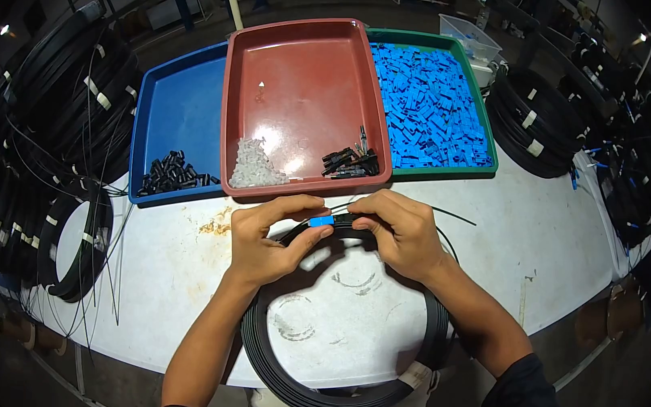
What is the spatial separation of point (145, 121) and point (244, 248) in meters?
0.426

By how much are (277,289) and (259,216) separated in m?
0.146

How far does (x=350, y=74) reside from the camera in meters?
0.432

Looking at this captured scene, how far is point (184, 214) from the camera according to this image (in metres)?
0.391

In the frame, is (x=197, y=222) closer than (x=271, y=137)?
Yes

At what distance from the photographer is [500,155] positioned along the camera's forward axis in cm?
43.8

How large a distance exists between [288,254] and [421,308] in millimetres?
204

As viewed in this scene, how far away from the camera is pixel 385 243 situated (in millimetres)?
257

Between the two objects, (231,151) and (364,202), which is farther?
(231,151)

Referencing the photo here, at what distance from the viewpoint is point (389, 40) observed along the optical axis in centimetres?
42.7

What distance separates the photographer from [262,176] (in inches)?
15.69

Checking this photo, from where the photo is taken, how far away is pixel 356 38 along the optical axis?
1.336ft

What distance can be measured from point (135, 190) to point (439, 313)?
1.844 ft

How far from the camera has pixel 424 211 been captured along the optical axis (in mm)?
234

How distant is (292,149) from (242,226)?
0.749ft

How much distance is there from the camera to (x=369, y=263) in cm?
34.4

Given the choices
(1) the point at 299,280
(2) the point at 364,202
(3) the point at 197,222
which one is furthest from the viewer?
(3) the point at 197,222

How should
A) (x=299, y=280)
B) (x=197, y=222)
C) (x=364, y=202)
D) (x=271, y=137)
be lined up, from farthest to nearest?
1. (x=271, y=137)
2. (x=197, y=222)
3. (x=299, y=280)
4. (x=364, y=202)

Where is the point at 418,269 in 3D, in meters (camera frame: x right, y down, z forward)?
(0.098, 0.068, 0.240)

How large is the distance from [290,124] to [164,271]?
33.7cm

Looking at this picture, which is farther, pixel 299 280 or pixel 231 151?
pixel 231 151

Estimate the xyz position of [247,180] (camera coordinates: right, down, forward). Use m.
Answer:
(-0.126, -0.039, 0.387)

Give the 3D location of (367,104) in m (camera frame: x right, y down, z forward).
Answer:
(0.075, -0.175, 0.411)
